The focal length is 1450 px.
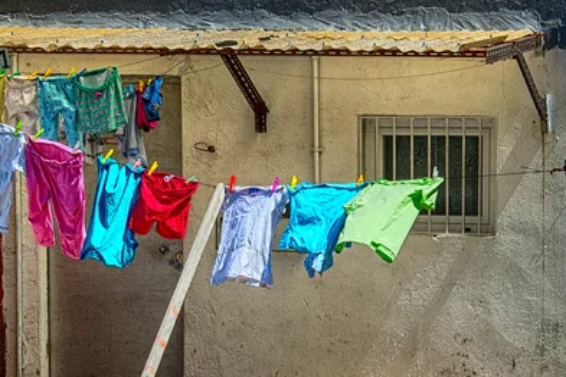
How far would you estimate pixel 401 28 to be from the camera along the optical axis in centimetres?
1097

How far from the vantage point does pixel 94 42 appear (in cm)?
1022

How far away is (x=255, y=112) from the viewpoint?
11238 millimetres

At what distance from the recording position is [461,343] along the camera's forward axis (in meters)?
10.8

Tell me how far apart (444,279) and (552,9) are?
7.01 feet

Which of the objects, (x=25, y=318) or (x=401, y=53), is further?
(x=25, y=318)

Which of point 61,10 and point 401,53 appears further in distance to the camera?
point 61,10

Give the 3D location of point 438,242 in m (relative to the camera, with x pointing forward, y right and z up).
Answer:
(10.91, 1.17, -0.41)

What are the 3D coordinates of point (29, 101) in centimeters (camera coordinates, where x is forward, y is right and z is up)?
(1040, -182, 63)

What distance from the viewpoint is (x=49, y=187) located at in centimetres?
1009

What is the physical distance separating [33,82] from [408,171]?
9.50 ft

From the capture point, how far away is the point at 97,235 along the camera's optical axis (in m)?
9.93

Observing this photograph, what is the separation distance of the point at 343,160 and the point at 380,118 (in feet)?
1.40

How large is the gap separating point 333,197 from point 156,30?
2.45 metres

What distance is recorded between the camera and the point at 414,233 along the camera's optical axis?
11.0 meters

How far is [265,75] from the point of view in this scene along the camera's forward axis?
11.3 metres

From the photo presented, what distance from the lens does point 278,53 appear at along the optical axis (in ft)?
32.6

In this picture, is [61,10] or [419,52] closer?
[419,52]

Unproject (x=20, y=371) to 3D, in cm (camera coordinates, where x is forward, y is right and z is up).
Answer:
(1212, -220, -154)

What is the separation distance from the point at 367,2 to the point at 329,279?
2137mm

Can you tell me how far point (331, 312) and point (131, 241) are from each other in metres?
1.91
